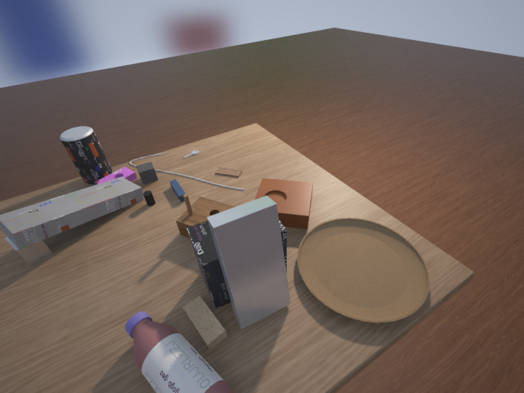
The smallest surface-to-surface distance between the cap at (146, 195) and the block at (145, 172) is 7.1 cm.
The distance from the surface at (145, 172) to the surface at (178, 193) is 10.9 cm.
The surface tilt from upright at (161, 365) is 71 deg.
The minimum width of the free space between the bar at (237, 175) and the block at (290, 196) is 7.8 cm.
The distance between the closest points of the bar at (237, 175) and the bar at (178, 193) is 9.0 cm.
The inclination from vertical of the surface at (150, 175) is 0 deg.
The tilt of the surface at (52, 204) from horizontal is 13 deg.
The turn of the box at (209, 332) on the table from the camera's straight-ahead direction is 37 deg.
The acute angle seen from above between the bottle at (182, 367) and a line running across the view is 41 deg.
